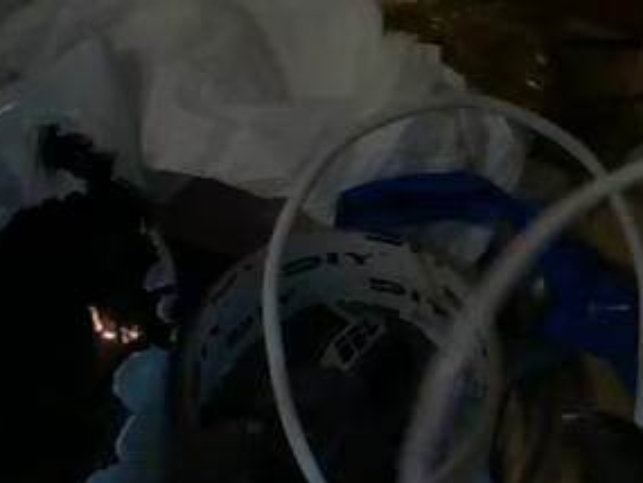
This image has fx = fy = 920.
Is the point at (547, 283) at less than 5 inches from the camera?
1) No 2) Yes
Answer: 1
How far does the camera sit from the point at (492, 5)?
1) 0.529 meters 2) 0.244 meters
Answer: 2
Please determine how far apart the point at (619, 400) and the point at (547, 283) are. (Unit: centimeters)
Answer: 3.2 centimeters
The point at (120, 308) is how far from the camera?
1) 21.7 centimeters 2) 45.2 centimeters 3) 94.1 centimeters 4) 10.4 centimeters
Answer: 1
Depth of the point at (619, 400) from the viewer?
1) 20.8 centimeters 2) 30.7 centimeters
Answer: 1
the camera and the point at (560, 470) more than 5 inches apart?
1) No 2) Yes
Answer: 2
